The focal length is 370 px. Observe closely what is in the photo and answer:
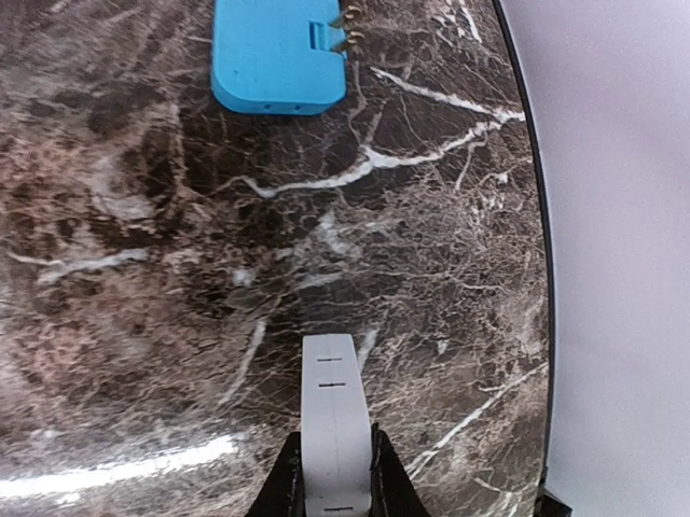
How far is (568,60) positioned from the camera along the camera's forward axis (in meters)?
0.218

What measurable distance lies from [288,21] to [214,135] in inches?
2.25

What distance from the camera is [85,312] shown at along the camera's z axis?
4.76 inches

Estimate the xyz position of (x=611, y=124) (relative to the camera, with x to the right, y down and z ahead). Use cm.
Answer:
(20.3, -9.9, 20.6)

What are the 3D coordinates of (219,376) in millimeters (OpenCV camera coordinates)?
(-48, 49, 144)

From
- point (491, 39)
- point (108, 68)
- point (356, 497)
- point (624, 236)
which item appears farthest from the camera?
point (624, 236)

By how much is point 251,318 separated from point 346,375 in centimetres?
6.1

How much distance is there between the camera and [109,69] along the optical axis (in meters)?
0.118

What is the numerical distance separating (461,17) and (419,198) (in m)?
0.128

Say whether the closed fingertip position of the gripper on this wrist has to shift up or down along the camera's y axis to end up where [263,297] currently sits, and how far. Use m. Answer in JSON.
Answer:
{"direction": "up", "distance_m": 0.036}

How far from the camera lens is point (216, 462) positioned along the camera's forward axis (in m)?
0.144

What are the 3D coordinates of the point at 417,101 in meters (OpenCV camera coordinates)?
(0.043, -0.081, 0.176)

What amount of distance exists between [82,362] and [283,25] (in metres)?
0.159

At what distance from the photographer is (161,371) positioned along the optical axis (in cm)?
13.4

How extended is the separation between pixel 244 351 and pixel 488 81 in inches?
8.11

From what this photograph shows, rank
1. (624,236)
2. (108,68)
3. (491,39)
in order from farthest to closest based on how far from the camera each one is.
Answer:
(624,236) → (491,39) → (108,68)

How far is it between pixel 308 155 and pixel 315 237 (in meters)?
0.036

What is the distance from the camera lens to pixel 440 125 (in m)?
0.183

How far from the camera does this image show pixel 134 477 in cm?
12.8

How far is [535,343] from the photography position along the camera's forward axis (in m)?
0.225

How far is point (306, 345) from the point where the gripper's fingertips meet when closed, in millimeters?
36

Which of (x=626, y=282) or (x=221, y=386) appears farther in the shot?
(x=626, y=282)

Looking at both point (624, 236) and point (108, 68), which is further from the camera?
point (624, 236)

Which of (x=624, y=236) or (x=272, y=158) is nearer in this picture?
(x=272, y=158)

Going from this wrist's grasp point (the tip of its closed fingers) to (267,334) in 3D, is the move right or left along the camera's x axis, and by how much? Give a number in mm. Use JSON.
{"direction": "left", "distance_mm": 29}

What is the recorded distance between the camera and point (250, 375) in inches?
5.87

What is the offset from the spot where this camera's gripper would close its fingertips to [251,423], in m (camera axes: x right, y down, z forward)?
(-0.037, 0.021, 0.056)
